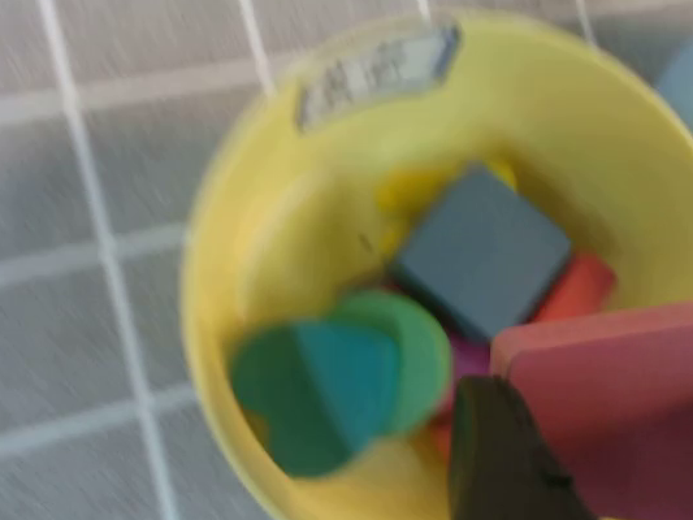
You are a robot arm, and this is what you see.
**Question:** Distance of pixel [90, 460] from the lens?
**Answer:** roughly 0.174 meters

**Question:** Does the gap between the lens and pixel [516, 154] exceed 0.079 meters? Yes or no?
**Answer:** yes

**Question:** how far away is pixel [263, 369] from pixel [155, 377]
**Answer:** roughly 0.031 meters

